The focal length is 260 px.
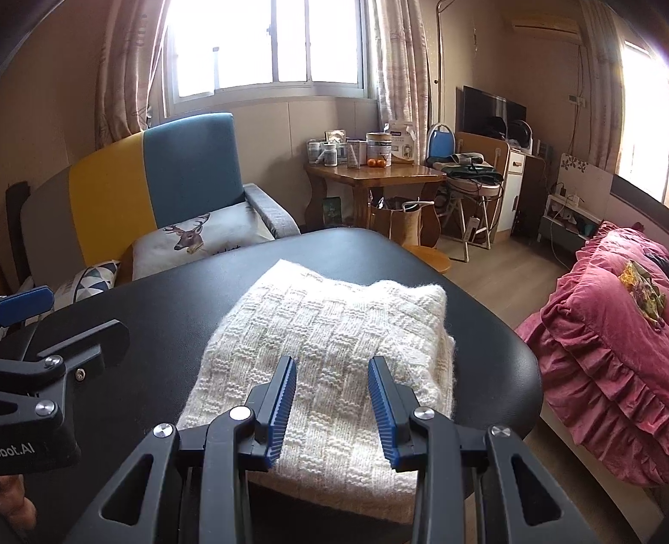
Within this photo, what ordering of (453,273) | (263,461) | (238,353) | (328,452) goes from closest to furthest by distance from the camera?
(263,461), (328,452), (238,353), (453,273)

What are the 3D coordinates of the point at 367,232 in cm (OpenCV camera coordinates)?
(7.3, -8.9, 59.0)

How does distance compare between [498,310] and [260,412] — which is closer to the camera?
[260,412]

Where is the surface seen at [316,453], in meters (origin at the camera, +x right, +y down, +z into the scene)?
(-0.012, 0.125, 0.151)

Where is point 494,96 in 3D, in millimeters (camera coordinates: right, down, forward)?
(1302, -1472, 1506)

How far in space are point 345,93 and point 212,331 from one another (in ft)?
4.880

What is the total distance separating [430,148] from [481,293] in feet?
3.053

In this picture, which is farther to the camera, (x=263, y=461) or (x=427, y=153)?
(x=427, y=153)

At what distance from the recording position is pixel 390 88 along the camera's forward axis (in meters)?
1.143

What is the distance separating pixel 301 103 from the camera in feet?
3.857

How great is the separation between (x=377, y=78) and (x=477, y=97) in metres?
0.979

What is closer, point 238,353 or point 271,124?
point 238,353

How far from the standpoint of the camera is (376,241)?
0.551 meters

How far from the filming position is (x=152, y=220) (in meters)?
0.831

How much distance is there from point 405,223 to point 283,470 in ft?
3.621

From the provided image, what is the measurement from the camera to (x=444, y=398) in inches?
7.39

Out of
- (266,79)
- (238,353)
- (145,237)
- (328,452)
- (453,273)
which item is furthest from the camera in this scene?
(453,273)

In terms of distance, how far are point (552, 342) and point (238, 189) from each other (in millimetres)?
1153

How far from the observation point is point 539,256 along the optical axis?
158.3 centimetres

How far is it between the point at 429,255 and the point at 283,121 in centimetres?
97.7

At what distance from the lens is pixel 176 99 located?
0.916 m

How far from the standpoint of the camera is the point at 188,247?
2.438ft

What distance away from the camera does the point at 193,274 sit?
46.6 cm
